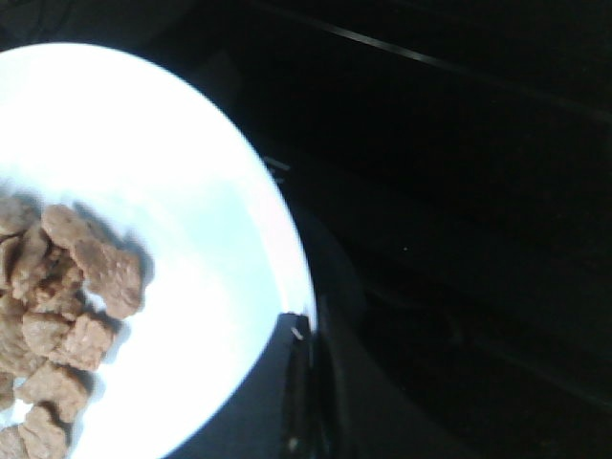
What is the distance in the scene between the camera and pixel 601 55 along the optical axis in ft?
0.592

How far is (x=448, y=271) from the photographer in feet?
0.577

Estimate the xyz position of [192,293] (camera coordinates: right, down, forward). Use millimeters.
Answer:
(-37, 25, 156)

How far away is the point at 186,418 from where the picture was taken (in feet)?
0.494

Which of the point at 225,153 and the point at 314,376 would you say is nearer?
the point at 314,376

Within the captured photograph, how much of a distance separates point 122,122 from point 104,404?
0.313 ft

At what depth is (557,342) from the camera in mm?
163

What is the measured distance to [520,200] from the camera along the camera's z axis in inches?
6.93

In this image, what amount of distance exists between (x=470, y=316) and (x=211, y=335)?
9.2cm

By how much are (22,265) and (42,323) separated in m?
0.021

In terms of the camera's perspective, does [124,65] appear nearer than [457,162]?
Yes

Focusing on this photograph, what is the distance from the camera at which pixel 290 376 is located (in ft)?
0.273

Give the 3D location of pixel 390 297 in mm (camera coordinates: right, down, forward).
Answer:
(33, 30, 178)

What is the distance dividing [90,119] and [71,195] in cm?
3.1

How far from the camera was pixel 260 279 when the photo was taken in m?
0.142

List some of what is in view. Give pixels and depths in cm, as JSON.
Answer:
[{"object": "plate", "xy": [173, 172], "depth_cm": 15.0}, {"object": "meat", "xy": [67, 297], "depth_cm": 16.3}]

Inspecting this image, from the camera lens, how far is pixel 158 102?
14.2 cm
